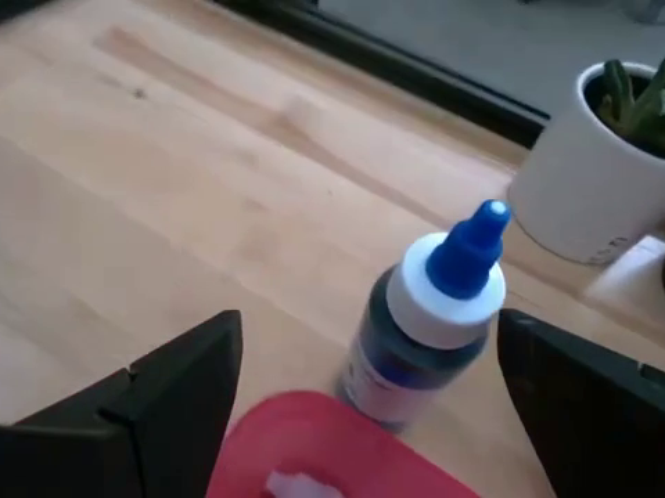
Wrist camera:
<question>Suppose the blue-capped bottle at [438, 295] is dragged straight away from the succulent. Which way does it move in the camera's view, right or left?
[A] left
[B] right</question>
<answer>[A]</answer>
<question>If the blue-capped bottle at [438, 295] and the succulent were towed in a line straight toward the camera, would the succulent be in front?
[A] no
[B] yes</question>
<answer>[A]</answer>
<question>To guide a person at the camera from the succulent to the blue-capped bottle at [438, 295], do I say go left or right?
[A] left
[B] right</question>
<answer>[A]</answer>
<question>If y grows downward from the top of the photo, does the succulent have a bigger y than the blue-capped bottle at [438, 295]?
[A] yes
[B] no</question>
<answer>[B]</answer>
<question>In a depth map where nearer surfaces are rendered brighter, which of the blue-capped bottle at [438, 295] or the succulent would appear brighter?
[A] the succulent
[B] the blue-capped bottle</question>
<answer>[B]</answer>
